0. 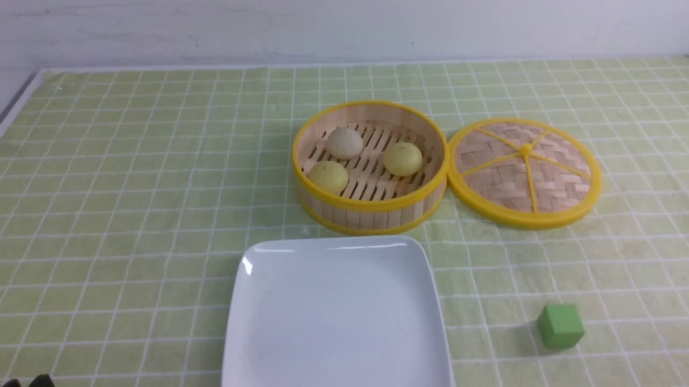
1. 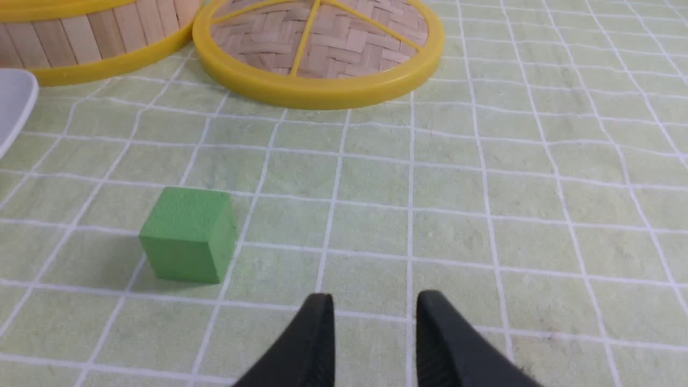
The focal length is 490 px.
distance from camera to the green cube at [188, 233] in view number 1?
23.2cm.
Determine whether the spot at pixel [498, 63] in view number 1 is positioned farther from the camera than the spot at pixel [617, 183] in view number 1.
Yep.
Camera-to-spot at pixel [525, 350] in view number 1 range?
23.4cm.
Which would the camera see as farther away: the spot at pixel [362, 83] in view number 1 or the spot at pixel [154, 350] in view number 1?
The spot at pixel [362, 83] in view number 1.
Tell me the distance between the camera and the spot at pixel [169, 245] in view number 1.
23.4cm.
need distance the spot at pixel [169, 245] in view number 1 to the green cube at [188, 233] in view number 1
1.2cm.
